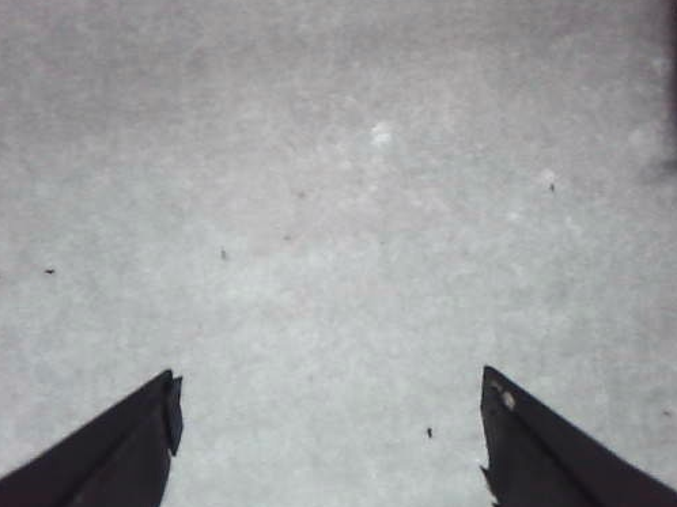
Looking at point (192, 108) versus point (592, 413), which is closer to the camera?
point (192, 108)

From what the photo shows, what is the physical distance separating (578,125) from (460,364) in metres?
0.120

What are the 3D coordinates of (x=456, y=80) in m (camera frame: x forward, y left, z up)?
(0.268, -0.051, 0.075)

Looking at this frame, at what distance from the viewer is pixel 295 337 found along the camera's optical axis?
279mm

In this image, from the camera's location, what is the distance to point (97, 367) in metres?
0.273

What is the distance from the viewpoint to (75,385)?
0.273 m

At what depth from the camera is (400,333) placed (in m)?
0.283

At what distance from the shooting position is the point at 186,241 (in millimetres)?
268

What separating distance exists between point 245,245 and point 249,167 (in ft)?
0.111

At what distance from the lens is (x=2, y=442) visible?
27.4 centimetres

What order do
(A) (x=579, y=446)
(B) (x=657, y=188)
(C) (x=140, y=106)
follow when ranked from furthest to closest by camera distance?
(B) (x=657, y=188) > (C) (x=140, y=106) > (A) (x=579, y=446)

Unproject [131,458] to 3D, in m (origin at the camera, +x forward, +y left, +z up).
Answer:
(0.098, 0.033, -0.032)

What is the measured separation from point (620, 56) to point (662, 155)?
4.9cm

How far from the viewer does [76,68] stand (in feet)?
0.835

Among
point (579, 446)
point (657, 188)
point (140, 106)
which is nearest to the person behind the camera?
point (579, 446)

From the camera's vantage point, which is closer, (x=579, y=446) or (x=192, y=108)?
(x=579, y=446)

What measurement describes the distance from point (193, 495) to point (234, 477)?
20mm

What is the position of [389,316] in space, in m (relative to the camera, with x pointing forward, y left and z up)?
(0.281, -0.023, -0.028)

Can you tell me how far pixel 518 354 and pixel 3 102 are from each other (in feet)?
0.819

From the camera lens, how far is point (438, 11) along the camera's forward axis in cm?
26.3

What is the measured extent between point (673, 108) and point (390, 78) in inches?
5.03

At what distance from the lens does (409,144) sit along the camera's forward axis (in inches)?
10.65
